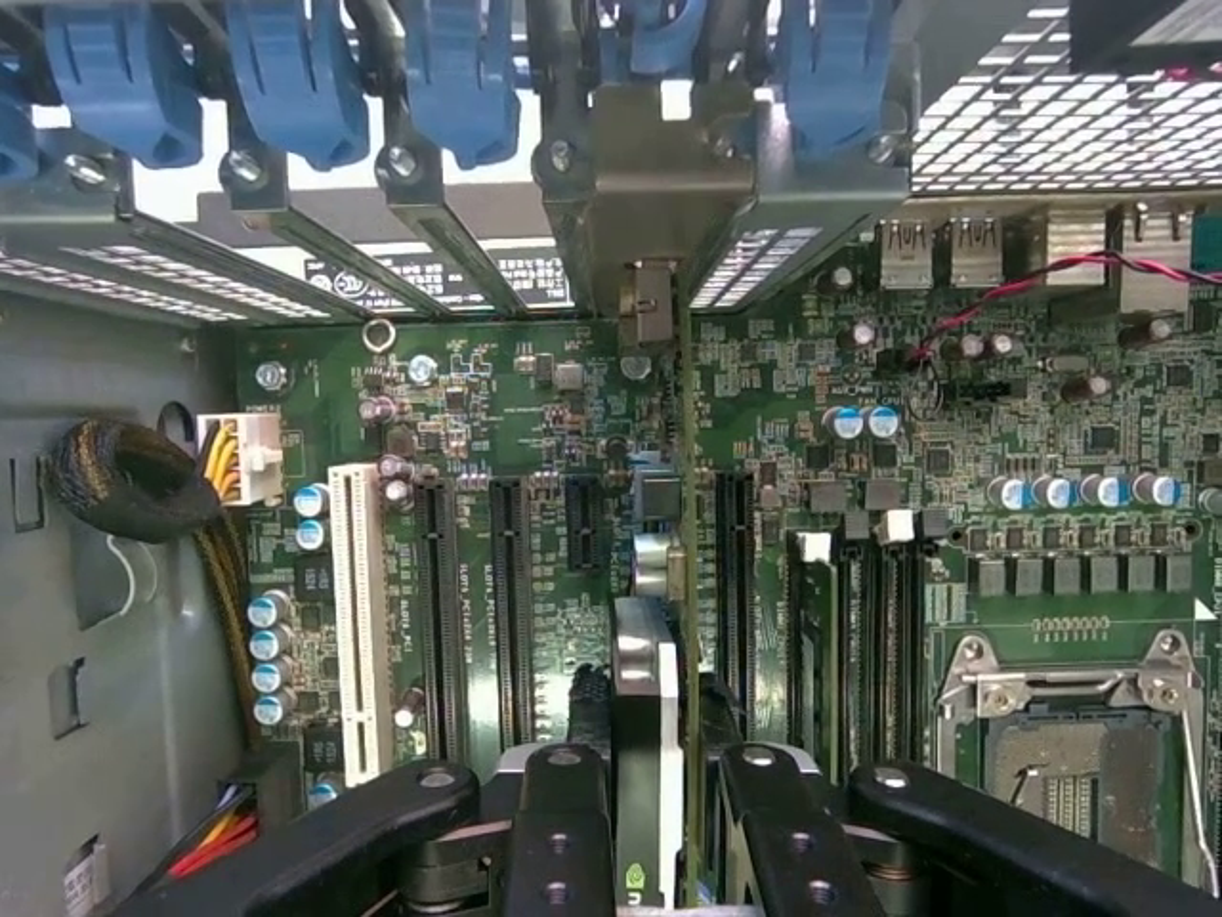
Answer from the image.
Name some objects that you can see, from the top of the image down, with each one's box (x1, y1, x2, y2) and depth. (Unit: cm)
blue plastic clip: [225, 0, 369, 170], 8.0 cm
blue plastic clip: [405, 0, 521, 170], 8.1 cm
blue plastic clip: [777, 0, 894, 160], 8.2 cm
blue plastic clip: [630, 0, 706, 76], 8.6 cm
blue plastic clip: [44, 4, 202, 168], 8.2 cm
green motherboard: [239, 246, 1222, 883], 20.7 cm
blue silver capacitor: [865, 405, 901, 439], 19.9 cm
blue silver capacitor: [823, 407, 865, 441], 20.1 cm
white power connector: [197, 413, 284, 506], 18.9 cm
black cable bundle: [48, 418, 260, 745], 14.8 cm
white PCI slot: [328, 464, 393, 787], 19.7 cm
black expansion slot: [714, 472, 756, 739], 20.5 cm
black expansion slot: [565, 476, 603, 571], 20.5 cm
black expansion slot: [489, 478, 535, 749], 20.7 cm
black expansion slot: [414, 480, 468, 762], 20.8 cm
blue silver capacitor: [292, 483, 330, 520], 20.0 cm
blue silver capacitor: [246, 590, 292, 629], 20.3 cm
blue silver capacitor: [248, 625, 292, 661], 20.3 cm
blue silver capacitor: [254, 688, 296, 726], 20.5 cm

